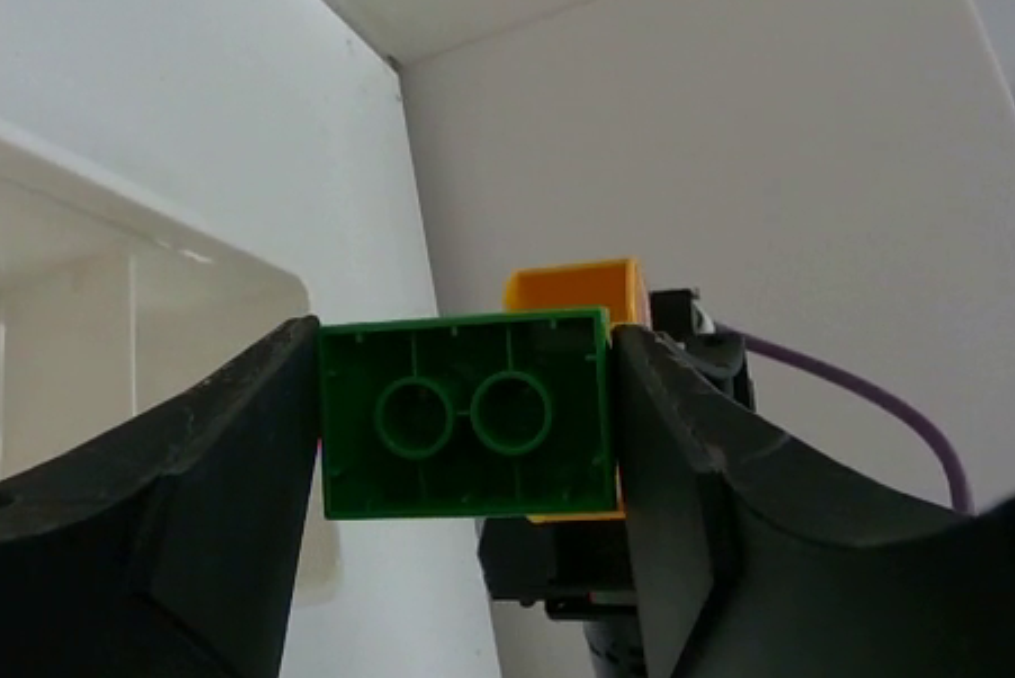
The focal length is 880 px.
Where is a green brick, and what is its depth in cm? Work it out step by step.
Location: (453, 417)
Edges: (460, 318), (470, 513)
Size in the image = √((470 − 460)² + (513 − 318)²) = 195 px
Real size ≈ 3.2 cm
Distance from the camera = focal length × real size / size in the image = 880 × 3.2 / 195 = 14.4 cm
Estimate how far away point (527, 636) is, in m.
0.77
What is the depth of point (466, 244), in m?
0.88
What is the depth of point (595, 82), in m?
0.88
